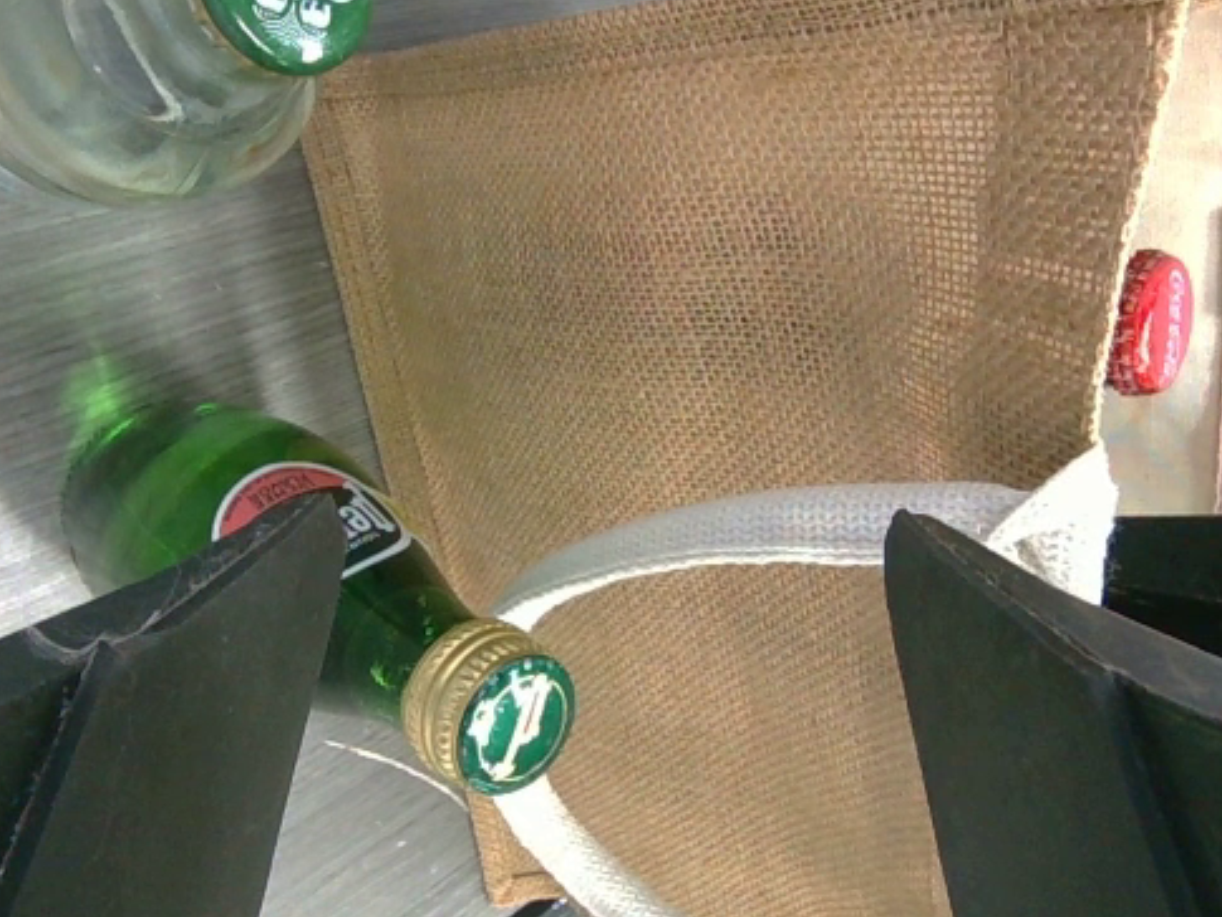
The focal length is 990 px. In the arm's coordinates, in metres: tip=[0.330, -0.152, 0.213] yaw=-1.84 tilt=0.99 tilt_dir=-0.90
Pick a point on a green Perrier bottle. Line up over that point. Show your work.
Green Perrier bottle: at (167, 479)
Going straight down, the gripper lands at: (260, 415)
Offset right in the picture ≈ -0.024 m
Offset up in the picture ≈ -0.012 m
Picture right, in the arm's axes = (cos(yaw), sin(yaw)) = (cos(-1.84), sin(-1.84)) = (-0.266, -0.964)
Picture up, in the arm's axes = (-sin(yaw), cos(yaw)) = (0.964, -0.266)
Move = offset right * picture right + offset up * picture up = -0.024 * (-0.266, -0.964) + (-0.012) * (0.964, -0.266) = (-0.005, 0.026) m
Target = tip + move = (0.330, -0.152) + (-0.005, 0.026) = (0.325, -0.126) m
Length of the move = sqrt((-0.005)^2 + 0.026^2) = 0.026 m
Lined up to begin with (within 0.02 m)? 0.026 >= 0.02, so no
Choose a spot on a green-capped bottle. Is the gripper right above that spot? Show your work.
Green-capped bottle: at (112, 39)
Going straight down, the gripper lands at: (260, 415)
Offset right in the picture ≈ -0.048 m
Offset up in the picture ≈ 0.073 m
Picture right, in the arm's axes = (cos(yaw), sin(yaw)) = (cos(-1.84), sin(-1.84)) = (-0.266, -0.964)
Picture up, in the arm's axes = (-sin(yaw), cos(yaw)) = (0.964, -0.266)
Move = offset right * picture right + offset up * picture up = -0.048 * (-0.266, -0.964) + 0.073 * (0.964, -0.266) = (0.083, 0.027) m
Target = tip + move = (0.330, -0.152) + (0.083, 0.027) = (0.413, -0.125) m
Length of the move = sqrt(0.083^2 + 0.027^2) = 0.087 m
Lined up (within 0.02 m)? 0.087 >= 0.02, so no
